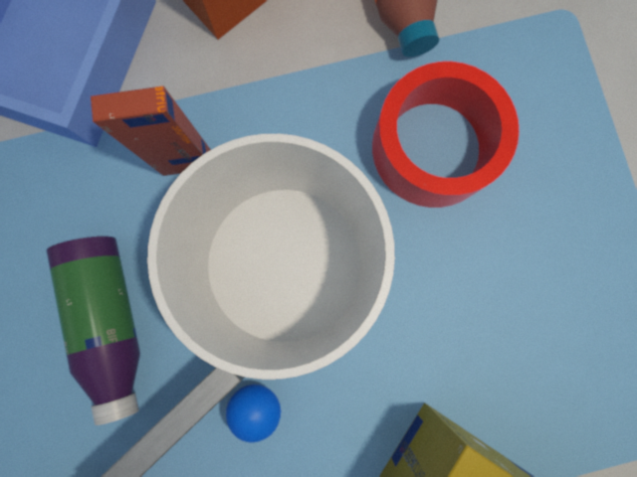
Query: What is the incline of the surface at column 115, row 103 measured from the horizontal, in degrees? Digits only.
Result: 0
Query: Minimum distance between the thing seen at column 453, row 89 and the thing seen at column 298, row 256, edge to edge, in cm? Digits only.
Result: 3.8
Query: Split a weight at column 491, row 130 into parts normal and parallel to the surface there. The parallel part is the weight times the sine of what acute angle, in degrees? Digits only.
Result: 90
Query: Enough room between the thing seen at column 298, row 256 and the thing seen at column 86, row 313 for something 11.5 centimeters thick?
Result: no
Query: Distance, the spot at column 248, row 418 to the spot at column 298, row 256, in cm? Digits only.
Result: 12.3
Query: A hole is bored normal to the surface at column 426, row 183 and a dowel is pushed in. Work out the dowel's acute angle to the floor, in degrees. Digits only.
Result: 89
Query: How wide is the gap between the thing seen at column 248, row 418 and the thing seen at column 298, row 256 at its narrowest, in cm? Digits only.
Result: 2.6
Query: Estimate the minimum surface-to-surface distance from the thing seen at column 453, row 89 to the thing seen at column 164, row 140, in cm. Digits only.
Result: 13.1
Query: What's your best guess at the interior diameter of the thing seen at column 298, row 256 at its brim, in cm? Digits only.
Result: 13.0
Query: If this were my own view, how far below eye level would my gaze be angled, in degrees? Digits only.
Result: 83
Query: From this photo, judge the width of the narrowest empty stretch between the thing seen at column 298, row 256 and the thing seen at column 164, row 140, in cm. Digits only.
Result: 2.9
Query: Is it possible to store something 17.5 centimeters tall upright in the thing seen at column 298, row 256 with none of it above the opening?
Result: no
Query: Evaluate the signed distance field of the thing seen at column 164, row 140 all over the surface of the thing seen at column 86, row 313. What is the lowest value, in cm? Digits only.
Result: 6.0
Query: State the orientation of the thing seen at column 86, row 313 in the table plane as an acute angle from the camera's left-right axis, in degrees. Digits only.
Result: 75
